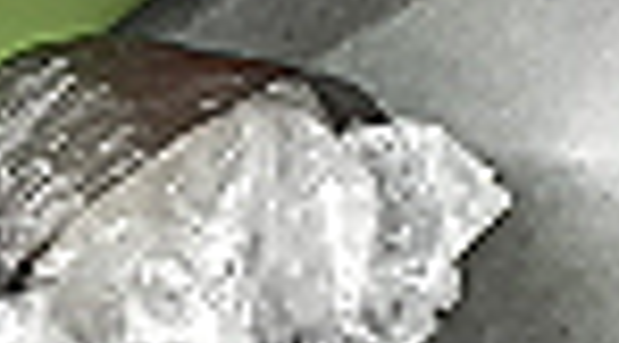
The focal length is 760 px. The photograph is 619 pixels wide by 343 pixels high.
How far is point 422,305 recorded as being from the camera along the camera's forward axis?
0.44 m

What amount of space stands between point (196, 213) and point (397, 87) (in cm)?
34.2

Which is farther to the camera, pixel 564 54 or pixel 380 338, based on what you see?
pixel 564 54

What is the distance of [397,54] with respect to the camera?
70.8cm

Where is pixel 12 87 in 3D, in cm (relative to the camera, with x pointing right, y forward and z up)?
(-19.2, 51.4, 5.5)

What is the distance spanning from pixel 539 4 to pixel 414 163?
23.8 cm

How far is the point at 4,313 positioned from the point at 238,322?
0.432 ft

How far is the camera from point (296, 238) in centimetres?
41.4

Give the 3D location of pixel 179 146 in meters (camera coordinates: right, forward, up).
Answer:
(-0.070, 0.422, 0.014)

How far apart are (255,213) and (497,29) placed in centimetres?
32.7

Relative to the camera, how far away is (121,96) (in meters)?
0.46

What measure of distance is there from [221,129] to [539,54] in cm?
30.4

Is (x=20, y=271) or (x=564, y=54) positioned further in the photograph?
(x=564, y=54)

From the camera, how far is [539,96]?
596 mm

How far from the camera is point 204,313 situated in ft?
1.30

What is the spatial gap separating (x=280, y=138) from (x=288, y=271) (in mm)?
74

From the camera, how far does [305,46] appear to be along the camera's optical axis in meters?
0.80

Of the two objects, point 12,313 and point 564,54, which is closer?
point 12,313

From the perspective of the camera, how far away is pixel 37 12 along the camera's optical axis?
83.7cm

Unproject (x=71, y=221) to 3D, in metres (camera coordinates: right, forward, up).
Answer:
(-0.126, 0.419, -0.027)

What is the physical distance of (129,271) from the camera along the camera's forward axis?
1.330 feet
